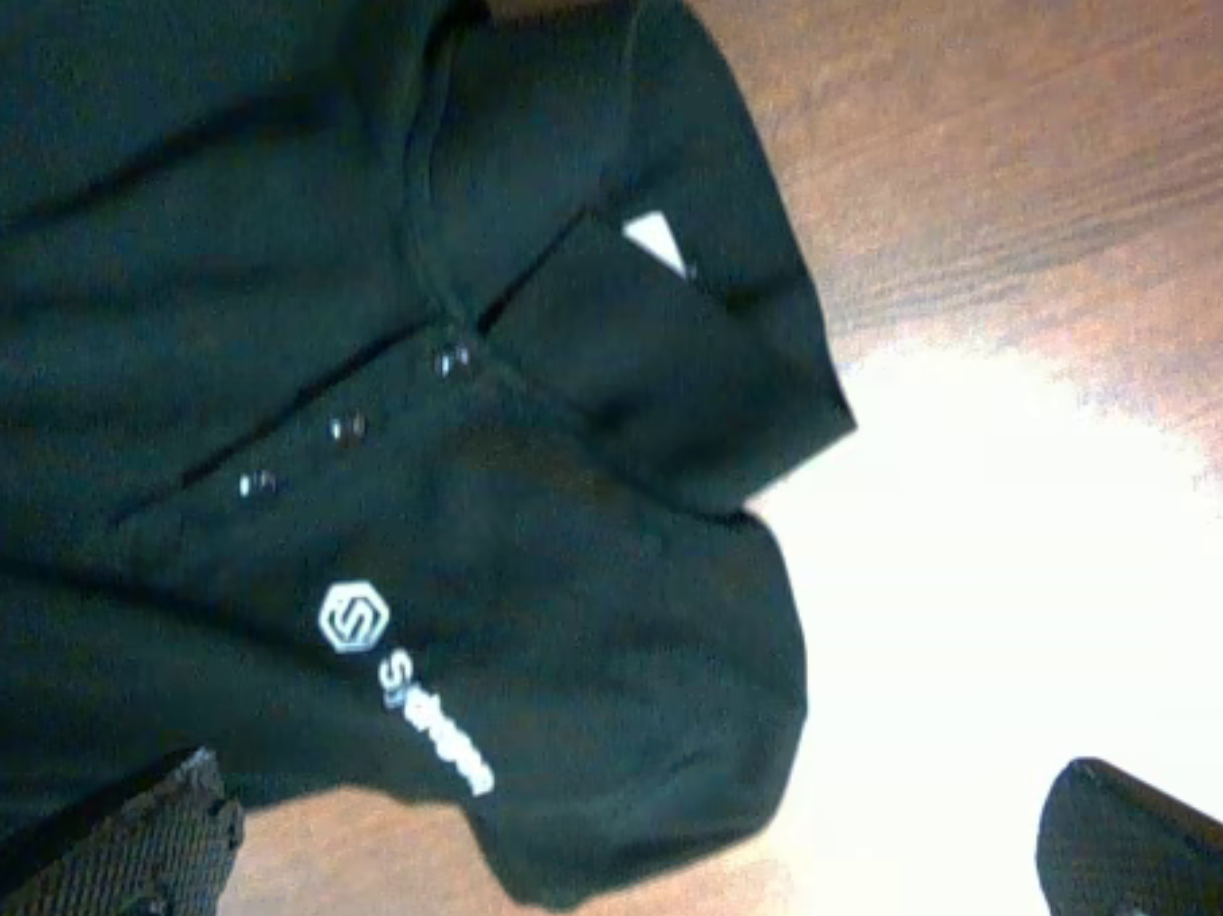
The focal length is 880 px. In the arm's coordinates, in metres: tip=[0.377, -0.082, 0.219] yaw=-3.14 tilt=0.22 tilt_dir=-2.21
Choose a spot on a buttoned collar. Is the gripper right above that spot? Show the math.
Buttoned collar: pixel (641, 293)
Going straight down, the gripper lands at: (550, 419)
Offset right in the image ≈ 0.032 m
Offset up in the image ≈ 0.044 m
Image right, in the arm's axes = (cos(yaw), sin(yaw)) = (cos(-3.14), sin(-3.14)) = (-1.000, -0.002)
Image up, in the arm's axes = (-sin(yaw), cos(yaw)) = (0.002, -1.000)
Move = offset right × image right + offset up × image up = 0.032 × (-1.000, -0.002) + 0.044 × (0.002, -1.000) = (-0.032, -0.044) m
Target = tip + move = (0.377, -0.082) + (-0.032, -0.044) = (0.345, -0.126) m
Length of the move = √((-0.032)² + (-0.044)²) = 0.054 m
Lined up (within 0.02 m)? 0.054 ≥ 0.02, so no
